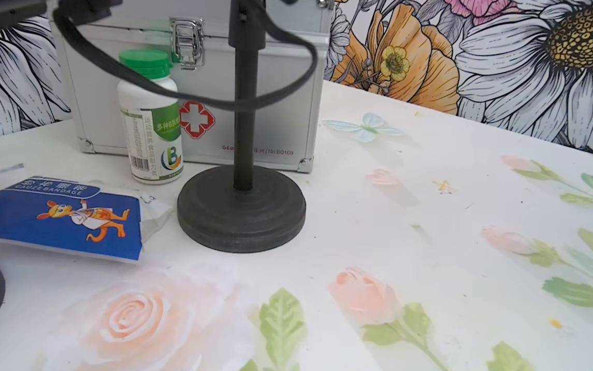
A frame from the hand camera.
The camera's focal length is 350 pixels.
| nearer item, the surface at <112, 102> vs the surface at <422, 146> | the surface at <112, 102> |
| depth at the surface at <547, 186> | 419mm |
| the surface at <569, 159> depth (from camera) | 487mm |
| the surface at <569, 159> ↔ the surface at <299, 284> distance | 444mm |
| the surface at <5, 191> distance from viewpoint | 238mm |
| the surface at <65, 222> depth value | 227mm |
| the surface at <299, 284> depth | 248mm |
